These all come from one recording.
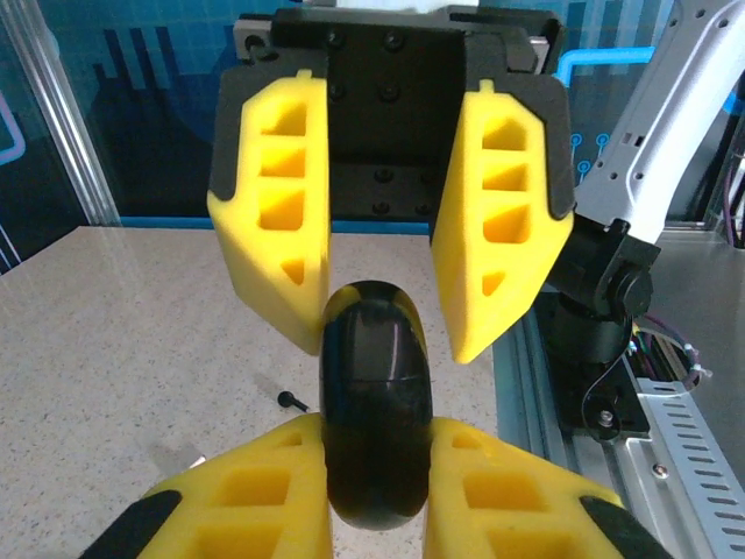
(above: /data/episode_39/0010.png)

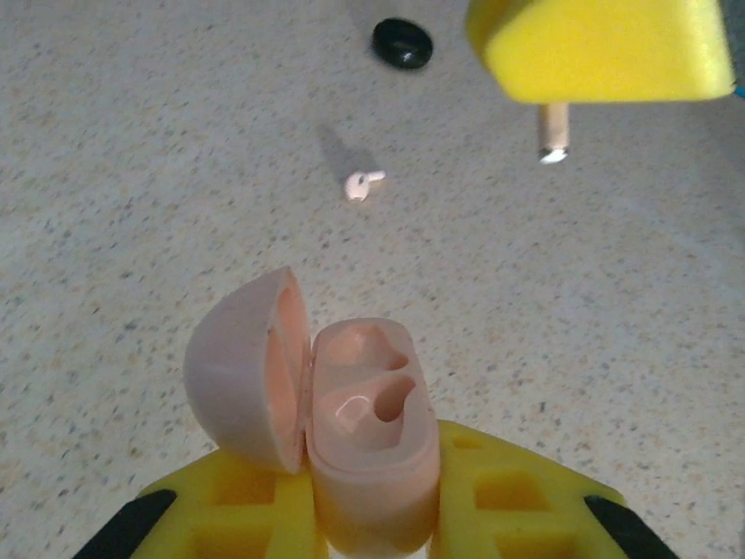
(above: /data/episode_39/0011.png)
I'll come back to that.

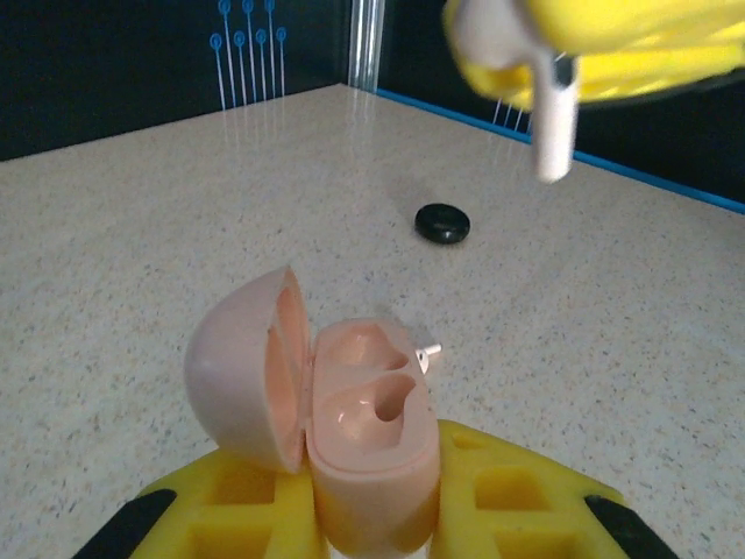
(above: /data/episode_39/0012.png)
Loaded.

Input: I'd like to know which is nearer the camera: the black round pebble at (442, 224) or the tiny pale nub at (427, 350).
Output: The tiny pale nub
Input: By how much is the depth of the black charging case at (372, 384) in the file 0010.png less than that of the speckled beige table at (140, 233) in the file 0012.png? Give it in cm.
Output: 29.9 centimeters
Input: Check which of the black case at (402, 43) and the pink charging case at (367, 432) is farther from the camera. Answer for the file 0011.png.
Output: The black case
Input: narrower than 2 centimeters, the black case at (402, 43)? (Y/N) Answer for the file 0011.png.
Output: N
